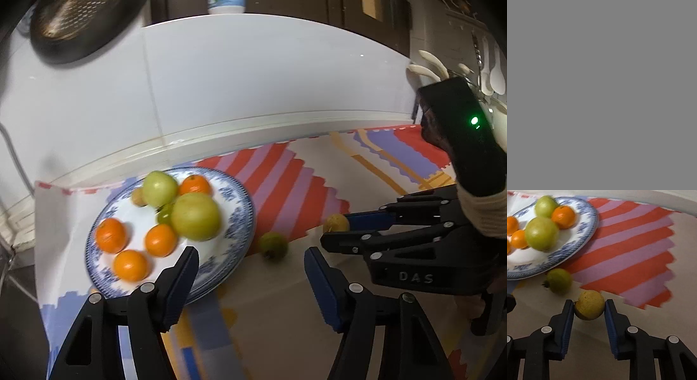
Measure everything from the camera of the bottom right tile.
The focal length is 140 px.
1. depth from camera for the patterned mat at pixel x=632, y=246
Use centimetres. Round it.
Approximately 18 centimetres.
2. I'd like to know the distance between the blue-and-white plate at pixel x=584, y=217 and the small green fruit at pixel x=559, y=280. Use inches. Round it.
Just about 5 inches.
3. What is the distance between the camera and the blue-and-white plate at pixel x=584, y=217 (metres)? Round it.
Roughly 0.22 metres from the viewpoint.
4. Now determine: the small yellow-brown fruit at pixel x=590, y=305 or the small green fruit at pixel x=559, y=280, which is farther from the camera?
My answer is the small green fruit.
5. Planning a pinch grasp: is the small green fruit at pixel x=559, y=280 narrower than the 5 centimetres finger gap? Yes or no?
yes
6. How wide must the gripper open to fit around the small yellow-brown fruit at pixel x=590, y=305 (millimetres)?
About 25 millimetres.
